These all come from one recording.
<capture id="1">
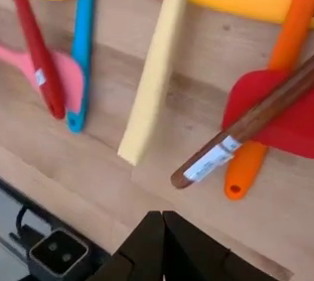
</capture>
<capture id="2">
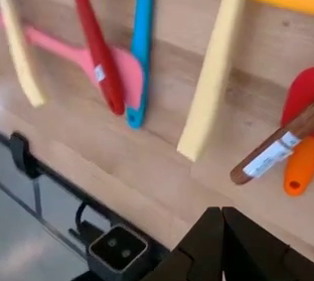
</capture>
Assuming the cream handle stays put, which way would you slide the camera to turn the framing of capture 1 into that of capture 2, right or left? Left.
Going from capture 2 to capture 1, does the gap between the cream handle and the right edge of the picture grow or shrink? Grow.
